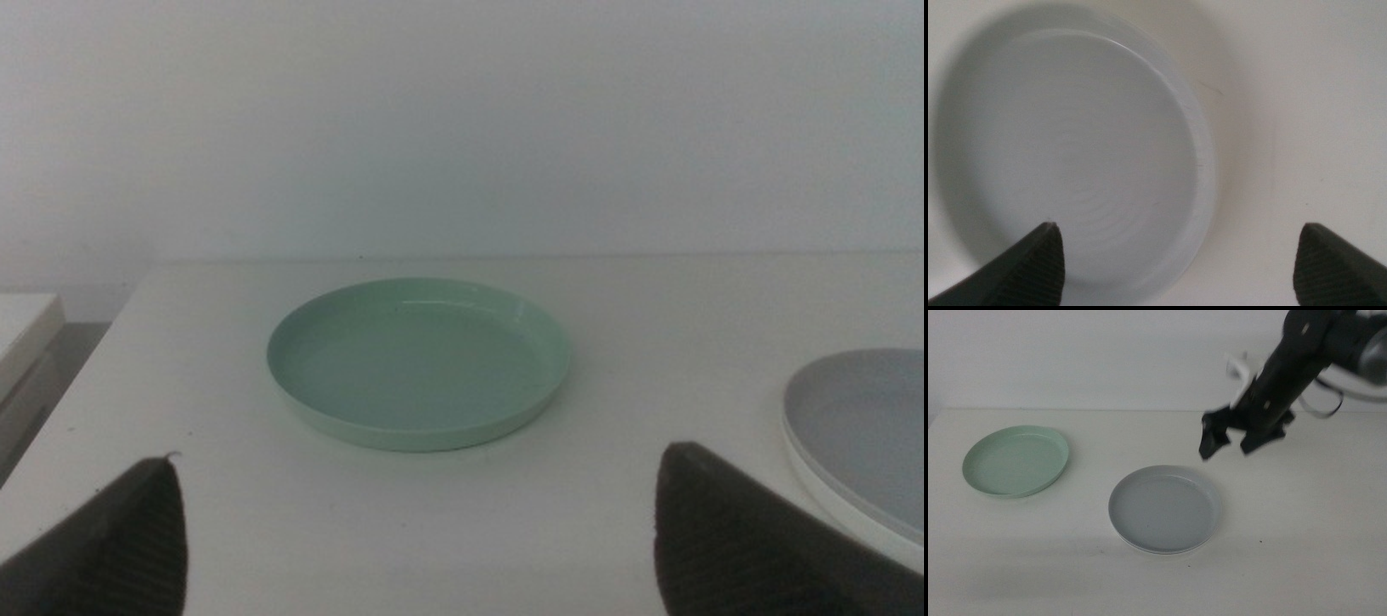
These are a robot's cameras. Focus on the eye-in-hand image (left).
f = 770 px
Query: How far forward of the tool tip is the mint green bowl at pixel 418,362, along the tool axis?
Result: The remaining forward travel before the fingers are even with the mint green bowl at pixel 418,362 is 13.2 inches.
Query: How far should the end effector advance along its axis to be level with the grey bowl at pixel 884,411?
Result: The gripper's remaining advance to be level with the grey bowl at pixel 884,411 is 10.7 inches.
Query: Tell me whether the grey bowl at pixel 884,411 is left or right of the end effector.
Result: Horizontally, the grey bowl at pixel 884,411 is offset from the gripper to the right.
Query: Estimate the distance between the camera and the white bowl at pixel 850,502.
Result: From where the picture was taken, the white bowl at pixel 850,502 is about 13.4 inches away.
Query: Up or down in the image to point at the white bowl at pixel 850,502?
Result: To line up on the white bowl at pixel 850,502, the camera view shows the gripper should go down.
